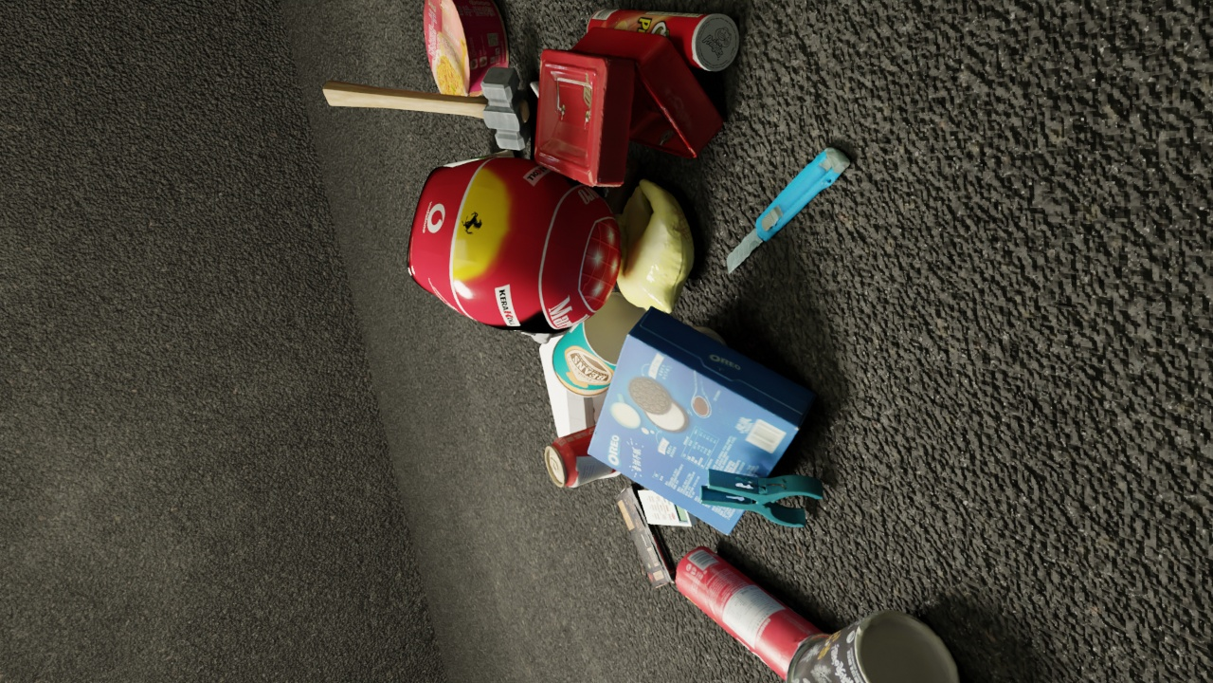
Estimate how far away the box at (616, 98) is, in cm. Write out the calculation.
Edges: (535, 125), (722, 125)
True size across the view ≈ 19.3 cm
Apparent size = 722 − 535 = 187 px
Focal length ≈ 870 px
Depth = focal length × true size ÷ apparent size = 870 × 19.3 ÷ 187 = 89.8 cm
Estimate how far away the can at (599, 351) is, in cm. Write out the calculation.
Edges: (618, 292), (569, 391)
True size across the view ≈ 14.7 cm
Apparent size = √((618 − 569)² + (391 − 292)²) = 110 px
Depth = focal length × true size ÷ apparent size = 870 × 14.7 ÷ 110 = 116.3 cm
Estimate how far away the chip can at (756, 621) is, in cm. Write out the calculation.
Edges: (679, 563), (796, 650)
True size across the view ≈ 17.4 cm
Apparent size = √((796 − 679)² + (650 − 563)²) = 146 px
Depth = focal length × true size ÷ apparent size = 870 × 17.4 ÷ 146 = 103.7 cm
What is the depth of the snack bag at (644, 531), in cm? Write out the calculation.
Edges: (623, 489), (663, 587)
True size across the view ≈ 15.9 cm
Apparent size = √((663 − 623)² + (587 − 489)²) = 106 px
Depth = focal length × true size ÷ apparent size = 870 × 15.9 ÷ 106 = 130.5 cm
